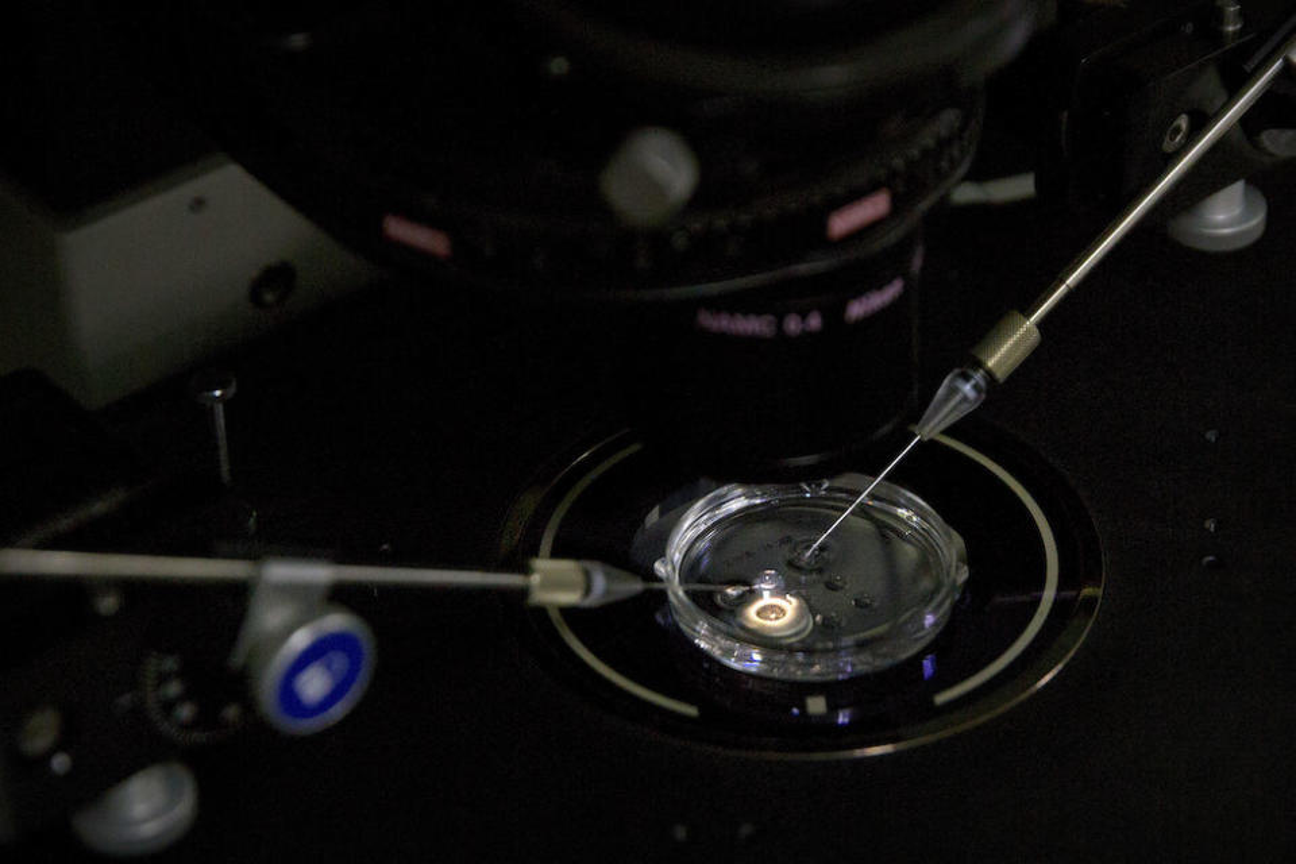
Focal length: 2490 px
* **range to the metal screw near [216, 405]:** 437 mm.
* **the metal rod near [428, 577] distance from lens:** 400 mm.
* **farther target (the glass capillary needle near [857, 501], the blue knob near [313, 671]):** The glass capillary needle.
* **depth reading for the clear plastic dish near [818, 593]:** 446 mm.
